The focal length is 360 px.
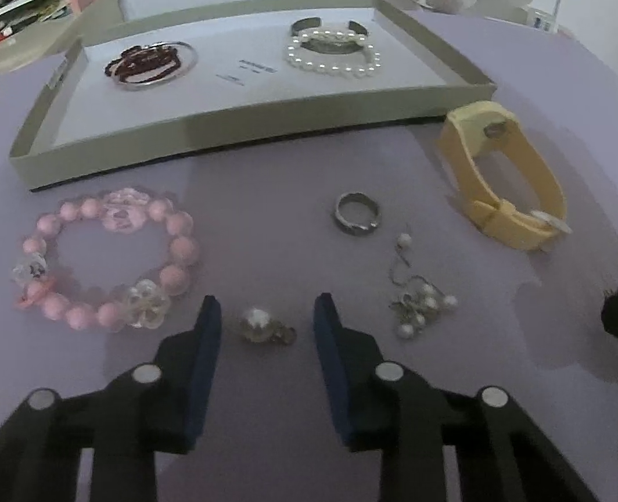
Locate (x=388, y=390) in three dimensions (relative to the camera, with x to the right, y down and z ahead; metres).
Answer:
(0.019, 0.032, 0.076)

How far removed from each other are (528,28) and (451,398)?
563 mm

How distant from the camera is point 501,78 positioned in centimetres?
25.8

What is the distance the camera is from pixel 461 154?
0.516 feet

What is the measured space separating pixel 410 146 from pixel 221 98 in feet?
0.397

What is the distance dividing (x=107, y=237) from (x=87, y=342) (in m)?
0.051

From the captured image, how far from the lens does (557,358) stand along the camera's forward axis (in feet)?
0.403

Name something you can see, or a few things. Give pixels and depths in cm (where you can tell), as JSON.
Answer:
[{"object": "dark red bead bracelet", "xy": [147, 64]}, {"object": "pearl earring", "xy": [264, 325], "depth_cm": 12.4}, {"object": "white pearl bracelet", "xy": [333, 52]}]

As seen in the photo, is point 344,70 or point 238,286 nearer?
point 238,286

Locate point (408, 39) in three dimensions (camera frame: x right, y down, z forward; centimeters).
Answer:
(9.3, -18.3, 26.7)

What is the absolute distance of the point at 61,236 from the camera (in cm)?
14.2

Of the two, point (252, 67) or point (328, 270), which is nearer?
point (328, 270)

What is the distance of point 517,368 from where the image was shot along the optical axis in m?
0.121

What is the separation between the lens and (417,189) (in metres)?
0.171

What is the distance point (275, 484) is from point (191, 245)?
9.7cm

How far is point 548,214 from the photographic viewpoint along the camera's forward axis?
139 mm

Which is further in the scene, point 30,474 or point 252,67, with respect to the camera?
point 252,67

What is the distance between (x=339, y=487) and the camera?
0.098m
